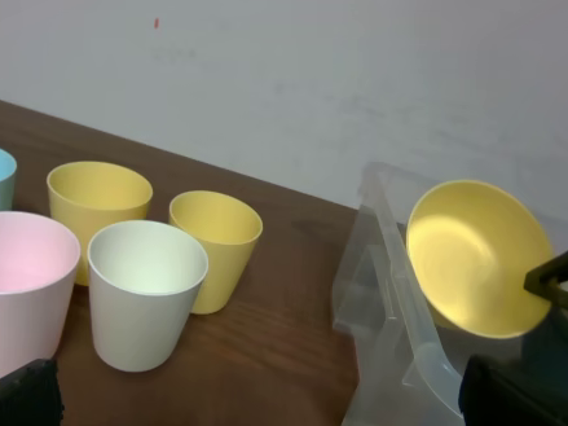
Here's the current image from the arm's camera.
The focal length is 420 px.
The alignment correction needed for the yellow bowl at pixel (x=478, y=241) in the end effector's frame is 7.2 in to the right and 3.4 in down.
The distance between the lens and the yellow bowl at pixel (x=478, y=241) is 13.4 in.
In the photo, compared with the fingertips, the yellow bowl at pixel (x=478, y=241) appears higher.
